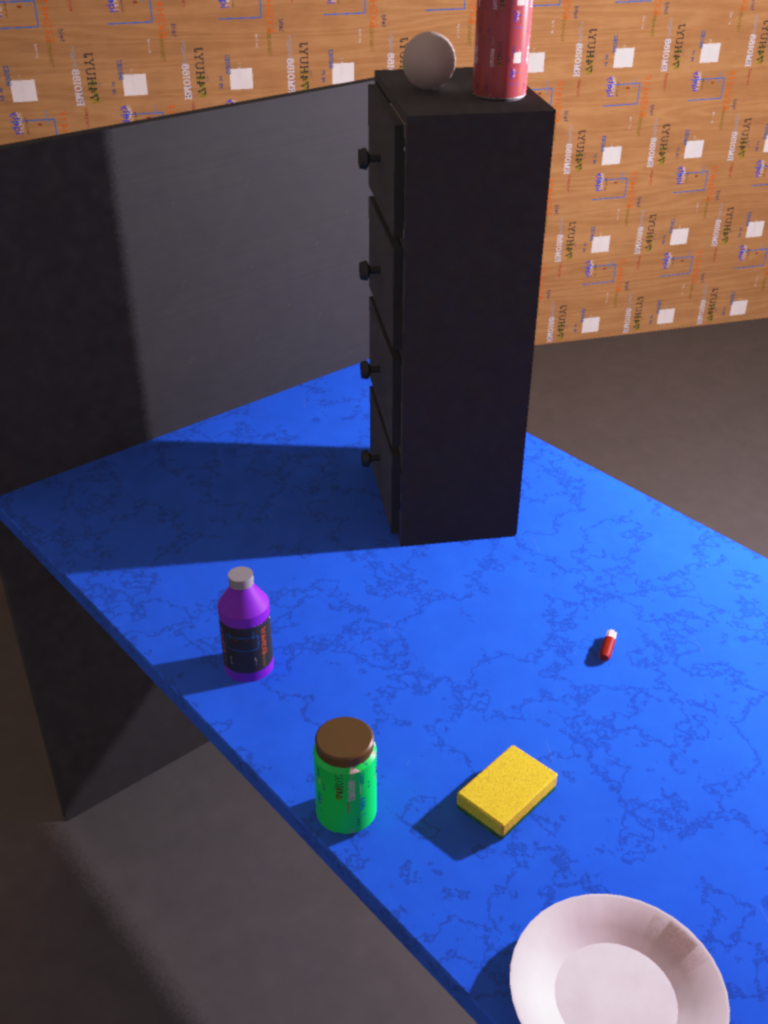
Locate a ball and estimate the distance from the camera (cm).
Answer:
(429, 60), 126.8 cm

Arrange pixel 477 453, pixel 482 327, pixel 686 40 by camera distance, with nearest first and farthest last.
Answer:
1. pixel 482 327
2. pixel 477 453
3. pixel 686 40

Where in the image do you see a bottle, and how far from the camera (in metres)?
(245,628), 1.264 metres

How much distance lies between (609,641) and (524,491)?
0.385 metres

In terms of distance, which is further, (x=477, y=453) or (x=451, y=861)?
(x=477, y=453)

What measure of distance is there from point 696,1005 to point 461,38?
2.984m

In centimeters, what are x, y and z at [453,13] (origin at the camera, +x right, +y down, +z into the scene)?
(21.3, -152.7, 318.5)

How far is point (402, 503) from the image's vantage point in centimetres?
150.8

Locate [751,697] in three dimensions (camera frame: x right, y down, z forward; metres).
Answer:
(0.457, 0.231, 1.294)

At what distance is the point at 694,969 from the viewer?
97.7 cm

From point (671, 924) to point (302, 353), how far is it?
1250 mm

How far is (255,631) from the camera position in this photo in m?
1.271

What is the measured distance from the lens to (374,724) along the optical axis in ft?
4.114

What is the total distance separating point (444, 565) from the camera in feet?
4.971

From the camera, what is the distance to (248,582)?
4.099 feet

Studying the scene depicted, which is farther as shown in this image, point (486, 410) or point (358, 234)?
point (358, 234)

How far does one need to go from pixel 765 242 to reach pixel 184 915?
324.1 cm

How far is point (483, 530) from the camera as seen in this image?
1.559m

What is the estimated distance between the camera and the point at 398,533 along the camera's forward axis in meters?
1.565
